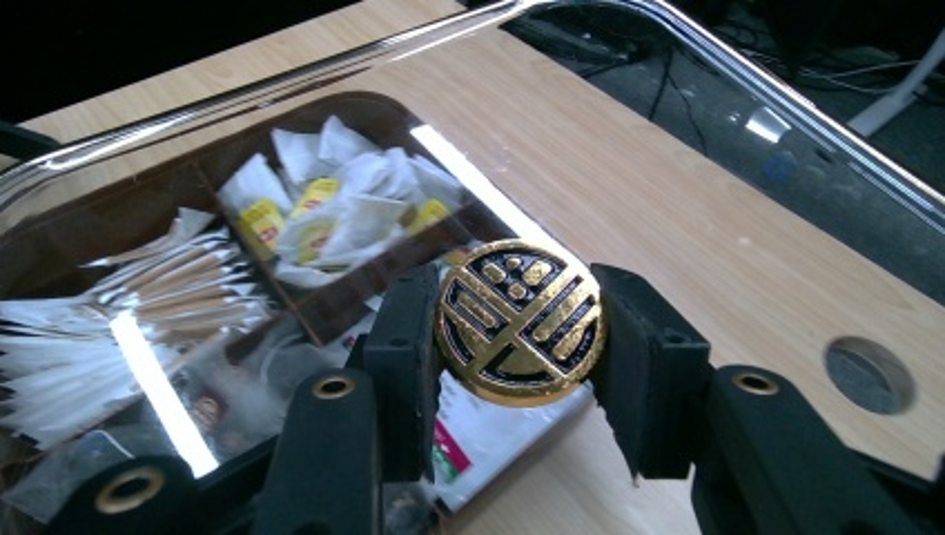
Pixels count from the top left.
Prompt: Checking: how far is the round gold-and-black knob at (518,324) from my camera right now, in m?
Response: 0.090m, roughly.

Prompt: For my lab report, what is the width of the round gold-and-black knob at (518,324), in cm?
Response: 3.2cm or so.

